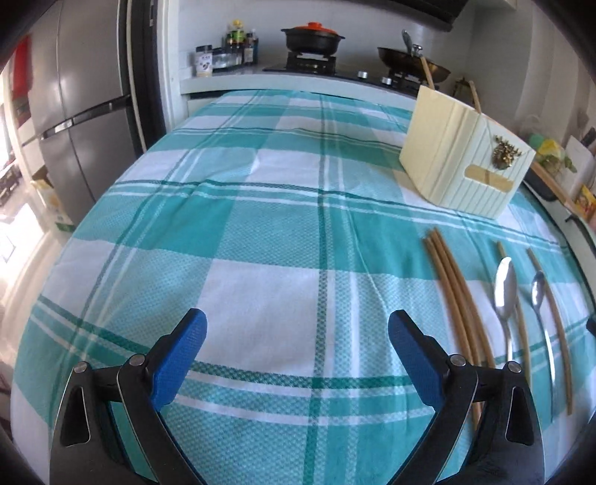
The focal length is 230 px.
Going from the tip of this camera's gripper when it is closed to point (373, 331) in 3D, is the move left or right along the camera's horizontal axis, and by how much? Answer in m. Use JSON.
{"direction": "right", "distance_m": 0.049}

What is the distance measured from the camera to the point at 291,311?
0.139 m

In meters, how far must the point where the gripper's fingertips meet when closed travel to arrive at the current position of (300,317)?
0.011

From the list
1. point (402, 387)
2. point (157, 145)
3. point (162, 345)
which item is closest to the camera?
point (162, 345)

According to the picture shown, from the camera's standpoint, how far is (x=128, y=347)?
0.107 metres

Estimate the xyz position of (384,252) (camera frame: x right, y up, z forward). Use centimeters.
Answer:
(7.2, -0.5, 17.7)

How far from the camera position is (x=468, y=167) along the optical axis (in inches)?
7.76

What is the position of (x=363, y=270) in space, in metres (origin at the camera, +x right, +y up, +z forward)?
(0.049, -0.017, 0.164)

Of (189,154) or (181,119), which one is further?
(181,119)

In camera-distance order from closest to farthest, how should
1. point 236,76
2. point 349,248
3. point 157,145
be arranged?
point 349,248, point 157,145, point 236,76

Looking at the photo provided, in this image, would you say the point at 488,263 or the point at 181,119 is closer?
the point at 488,263

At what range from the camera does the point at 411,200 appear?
0.771 feet

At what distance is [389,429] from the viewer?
0.090m

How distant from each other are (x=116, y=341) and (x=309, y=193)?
208 millimetres

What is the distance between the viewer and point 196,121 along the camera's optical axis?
0.366m

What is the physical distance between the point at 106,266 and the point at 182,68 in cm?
70.1

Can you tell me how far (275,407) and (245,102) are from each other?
56.8 centimetres

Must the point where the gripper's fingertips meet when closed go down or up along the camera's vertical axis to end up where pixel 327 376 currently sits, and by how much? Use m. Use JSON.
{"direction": "down", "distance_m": 0.037}

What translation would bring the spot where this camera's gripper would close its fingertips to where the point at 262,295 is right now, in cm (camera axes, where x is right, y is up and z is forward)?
(-2.2, 0.4, 1.4)

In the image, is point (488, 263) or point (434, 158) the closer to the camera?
point (488, 263)

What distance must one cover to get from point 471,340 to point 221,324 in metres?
0.178

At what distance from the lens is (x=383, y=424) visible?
0.303ft

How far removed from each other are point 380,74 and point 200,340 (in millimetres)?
1314

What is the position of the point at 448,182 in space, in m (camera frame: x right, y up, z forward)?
(0.172, 0.073, 0.211)

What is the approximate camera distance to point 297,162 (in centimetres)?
26.0

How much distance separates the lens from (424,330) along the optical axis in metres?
0.134

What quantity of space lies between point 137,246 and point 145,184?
10.1cm
